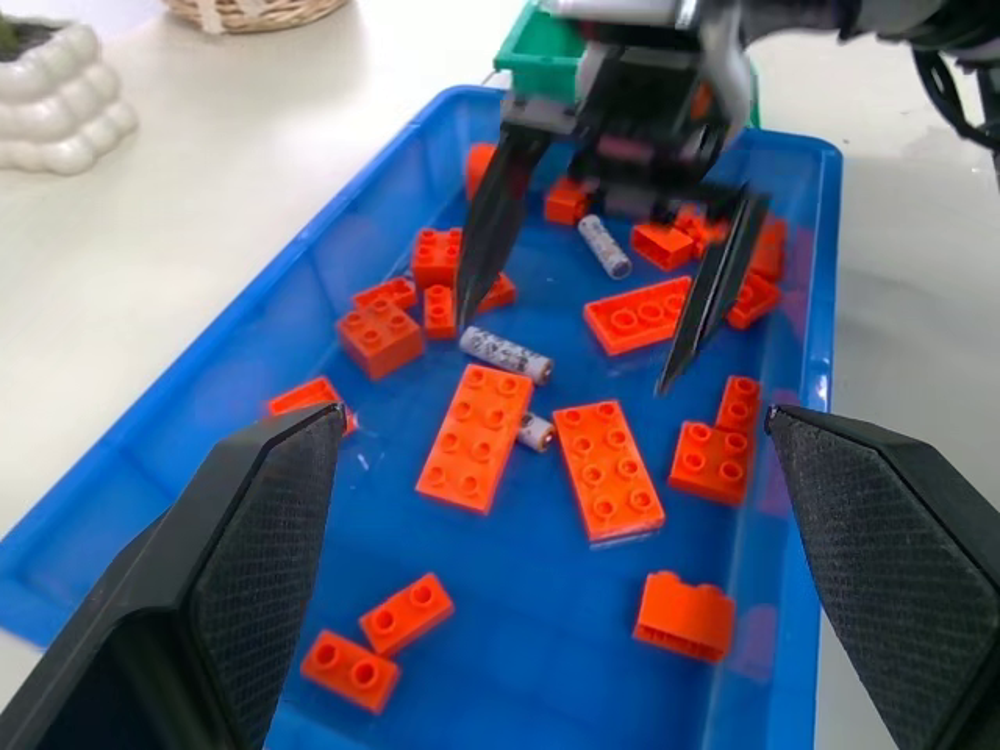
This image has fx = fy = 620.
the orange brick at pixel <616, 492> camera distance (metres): 0.24
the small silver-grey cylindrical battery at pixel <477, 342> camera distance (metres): 0.29
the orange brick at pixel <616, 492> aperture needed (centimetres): 3
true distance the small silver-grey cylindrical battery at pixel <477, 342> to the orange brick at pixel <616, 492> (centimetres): 10
